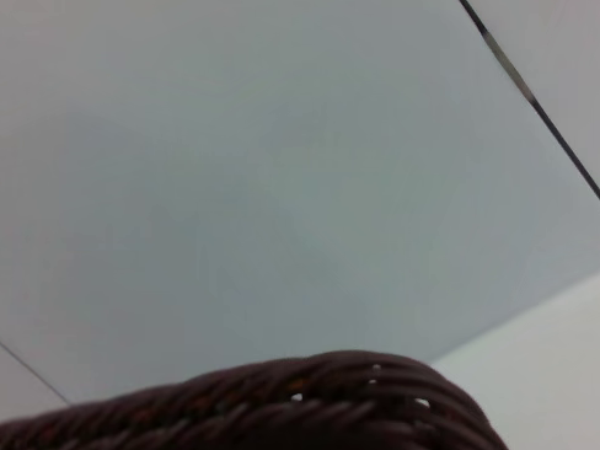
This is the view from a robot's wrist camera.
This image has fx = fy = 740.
[request] depth of pixel x=299, y=305
[reply] 504 mm
[request] Measure the straight-line distance from pixel x=470, y=246 to pixel x=299, y=305.
[reply] 121 mm
[request] Depth reading at pixel x=537, y=182?
[reply] 441 mm
[request] depth of pixel x=470, y=246
[reply] 468 mm
[request] Compute the depth of pixel x=204, y=203 in camera coordinates.
[reply] 474 mm
[request] What's the depth to pixel x=496, y=374?
[reply] 465 mm
